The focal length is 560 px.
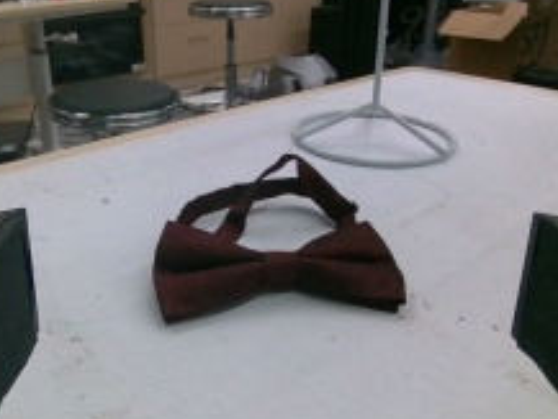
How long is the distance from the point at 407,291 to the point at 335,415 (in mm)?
94

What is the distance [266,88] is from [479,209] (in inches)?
87.21

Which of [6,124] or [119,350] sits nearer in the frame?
[119,350]

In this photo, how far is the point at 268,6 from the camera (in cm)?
211.7

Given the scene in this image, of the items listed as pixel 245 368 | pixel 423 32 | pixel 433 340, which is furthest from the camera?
pixel 423 32

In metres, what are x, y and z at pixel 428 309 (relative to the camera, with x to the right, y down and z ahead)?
(0.070, 0.048, 0.275)

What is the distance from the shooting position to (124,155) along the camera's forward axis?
44.1 centimetres

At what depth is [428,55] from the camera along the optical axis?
3405 mm

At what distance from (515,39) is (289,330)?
230.6 centimetres

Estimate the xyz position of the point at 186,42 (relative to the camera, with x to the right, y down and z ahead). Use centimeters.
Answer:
(-50.1, -89.7, 295.6)

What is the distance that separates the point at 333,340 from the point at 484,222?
158 mm

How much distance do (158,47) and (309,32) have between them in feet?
3.308

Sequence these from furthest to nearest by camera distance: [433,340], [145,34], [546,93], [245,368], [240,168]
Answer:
[145,34]
[546,93]
[240,168]
[433,340]
[245,368]

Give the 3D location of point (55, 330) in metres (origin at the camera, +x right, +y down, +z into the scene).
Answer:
(-0.102, 0.055, 0.244)

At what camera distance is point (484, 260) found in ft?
1.046

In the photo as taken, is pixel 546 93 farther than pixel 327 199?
Yes

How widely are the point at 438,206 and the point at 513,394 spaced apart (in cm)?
16.8

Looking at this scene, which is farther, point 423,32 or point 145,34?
point 423,32

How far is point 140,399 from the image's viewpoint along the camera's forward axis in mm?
211

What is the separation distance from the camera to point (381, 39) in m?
0.460

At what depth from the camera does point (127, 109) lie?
123.3cm

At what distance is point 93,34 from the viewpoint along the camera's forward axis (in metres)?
2.684

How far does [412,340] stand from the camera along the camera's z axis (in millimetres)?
253
